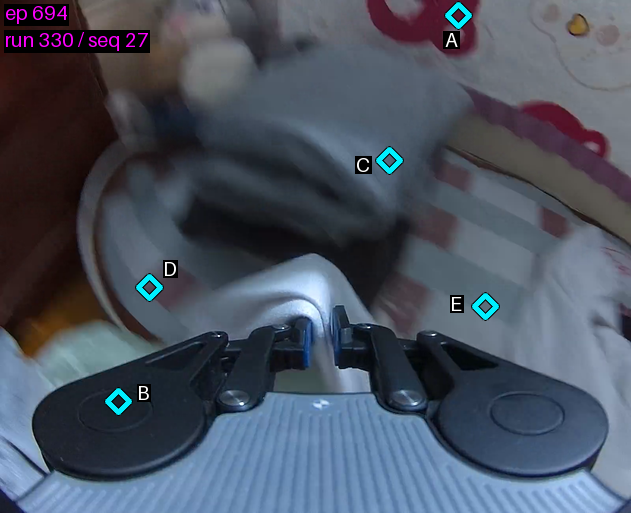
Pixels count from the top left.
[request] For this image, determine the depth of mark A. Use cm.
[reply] 32 cm
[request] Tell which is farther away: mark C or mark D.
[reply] Mark D
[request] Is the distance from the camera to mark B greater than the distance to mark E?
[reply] No
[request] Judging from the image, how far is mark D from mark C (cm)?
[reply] 32 cm
